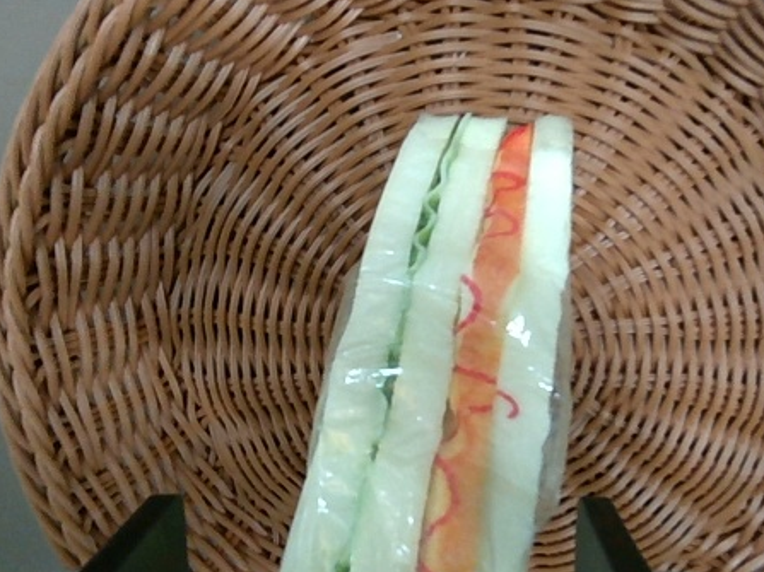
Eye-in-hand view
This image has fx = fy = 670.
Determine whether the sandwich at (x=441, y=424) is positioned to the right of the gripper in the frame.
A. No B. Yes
B
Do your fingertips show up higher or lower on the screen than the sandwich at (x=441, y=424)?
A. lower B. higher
A
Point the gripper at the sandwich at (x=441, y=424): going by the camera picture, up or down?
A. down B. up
B
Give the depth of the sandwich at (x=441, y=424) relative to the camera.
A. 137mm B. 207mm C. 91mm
A
